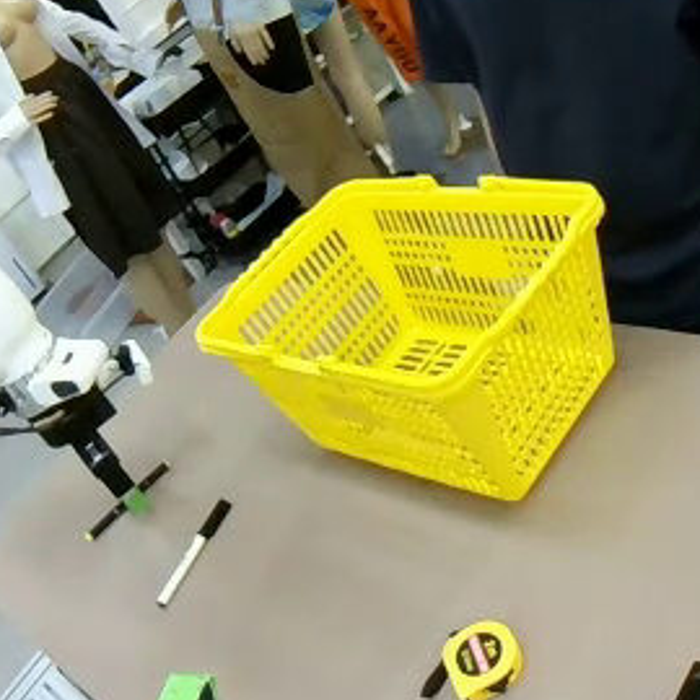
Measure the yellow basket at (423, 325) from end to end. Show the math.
Actual span ≈ 37.3 cm
Endpoints: (261, 257), (610, 363)
Span in the image = sqrt((610 - 261)^2 + (363 - 257)^2) = 365 px
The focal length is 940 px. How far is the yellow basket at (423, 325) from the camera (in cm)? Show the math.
Distance = focal length * actual span / span in the image = 940 * 37.3 / 365 = 96.1 cm
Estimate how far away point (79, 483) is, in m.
1.154
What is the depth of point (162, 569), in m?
0.965
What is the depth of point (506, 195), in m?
0.857
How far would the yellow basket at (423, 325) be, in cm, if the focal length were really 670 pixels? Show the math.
Distance = focal length * actual span / span in the image = 670 * 37.3 / 365 = 68.5 cm
